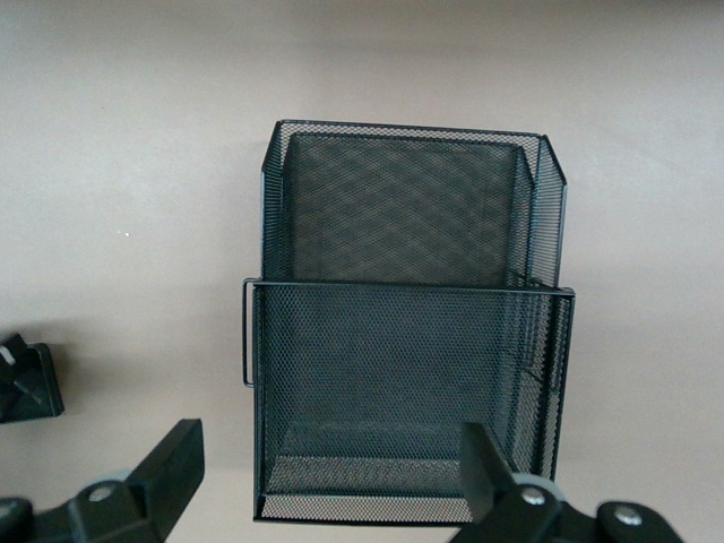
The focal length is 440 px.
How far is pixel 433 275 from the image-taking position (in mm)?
483

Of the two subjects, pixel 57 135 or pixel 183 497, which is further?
pixel 57 135

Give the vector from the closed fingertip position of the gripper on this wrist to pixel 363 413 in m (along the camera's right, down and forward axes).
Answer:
(0.010, 0.096, 0.324)

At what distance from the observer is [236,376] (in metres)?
0.494

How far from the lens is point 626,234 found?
48.1cm

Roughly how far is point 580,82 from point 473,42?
12.1 centimetres

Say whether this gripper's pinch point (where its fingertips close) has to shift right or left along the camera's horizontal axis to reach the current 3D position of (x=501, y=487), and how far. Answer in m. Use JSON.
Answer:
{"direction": "right", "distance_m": 0.047}

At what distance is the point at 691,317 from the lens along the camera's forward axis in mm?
495

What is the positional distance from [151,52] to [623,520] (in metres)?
0.528

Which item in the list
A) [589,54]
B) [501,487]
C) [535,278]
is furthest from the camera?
[589,54]

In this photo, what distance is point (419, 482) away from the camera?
39.0cm

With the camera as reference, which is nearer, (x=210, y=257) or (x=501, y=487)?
(x=501, y=487)

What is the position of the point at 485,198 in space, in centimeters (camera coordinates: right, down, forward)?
(13.1, -8.1, 47.2)

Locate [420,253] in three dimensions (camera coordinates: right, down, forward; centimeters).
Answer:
(6.0, -2.1, 47.9)

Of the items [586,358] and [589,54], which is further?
[586,358]

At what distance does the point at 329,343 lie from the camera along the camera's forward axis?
477 millimetres

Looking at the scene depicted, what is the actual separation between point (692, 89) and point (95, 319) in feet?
2.273

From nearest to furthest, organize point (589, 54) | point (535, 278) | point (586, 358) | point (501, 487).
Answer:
point (501, 487) → point (535, 278) → point (589, 54) → point (586, 358)

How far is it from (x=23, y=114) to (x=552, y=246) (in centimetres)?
53.9

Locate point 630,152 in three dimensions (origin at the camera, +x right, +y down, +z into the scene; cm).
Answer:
(28.7, -13.1, 46.8)

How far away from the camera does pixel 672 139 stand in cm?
46.7

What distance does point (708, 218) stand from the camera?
0.480 m

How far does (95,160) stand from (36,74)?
0.101 meters

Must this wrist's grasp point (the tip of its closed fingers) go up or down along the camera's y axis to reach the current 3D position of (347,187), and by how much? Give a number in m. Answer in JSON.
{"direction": "up", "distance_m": 0.152}

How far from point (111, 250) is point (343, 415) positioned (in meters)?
0.311

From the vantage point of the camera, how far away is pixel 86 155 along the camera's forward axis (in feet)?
1.502

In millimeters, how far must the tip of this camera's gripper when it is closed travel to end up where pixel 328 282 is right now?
180
